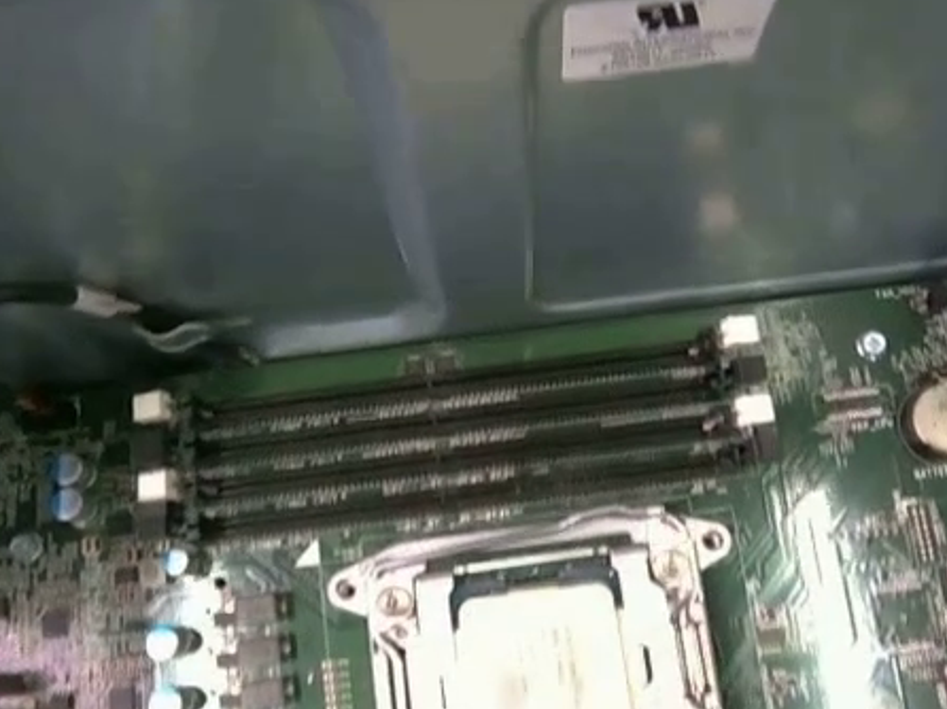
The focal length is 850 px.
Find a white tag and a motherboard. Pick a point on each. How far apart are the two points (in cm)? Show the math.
White tag: at (640, 35), depth ≈ 12.1 cm
Motherboard: at (249, 629), depth ≈ 21.0 cm
Offset across the image ≈ 13.4 cm
Depth offset = 21.0 − 12.1 = 8.9 cm
Distance = √(offset across the image² + depth offset²) = √(13.4² + 8.9²) = 16.1 cm
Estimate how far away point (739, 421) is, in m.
0.205
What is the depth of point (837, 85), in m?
0.140
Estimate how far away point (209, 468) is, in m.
0.216
